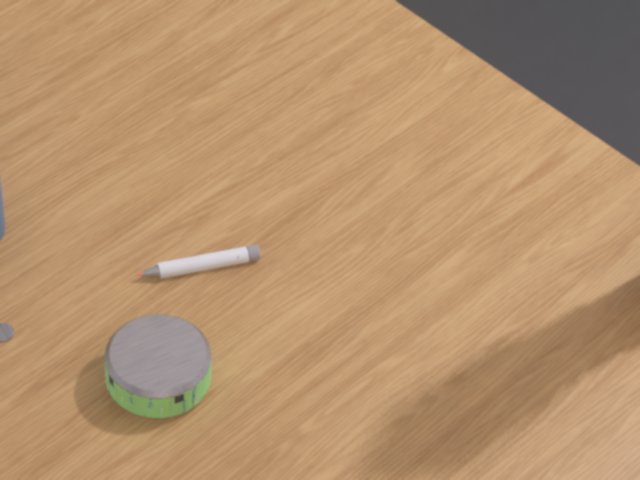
**Of the spot at 161,389 and the spot at 166,111, which has the smaller depth? Return JSON.**
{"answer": "spot at 161,389"}

**Not the pixel distance, the real one: how far is the can located at 158,366 from the marker located at 203,262, in m? Return JSON.**
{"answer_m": 0.14}

**how far away is the marker located at 203,262 from the camera in this shot
Report lengths in m. Return JSON.**
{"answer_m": 1.53}

**What distance separates the spot at 166,111 from the spot at 293,106, in m? Return JSON.**
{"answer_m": 0.12}

**Is the can located at 158,366 less than 2 m away from where the picture was taken? Return JSON.**
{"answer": true}

**Does the spot at 227,320 lie beyond 4 m of the camera? Return JSON.**
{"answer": false}

**Quick check: how far is the spot at 161,389 from the spot at 145,339, in m? Return JSON.**
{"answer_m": 0.05}

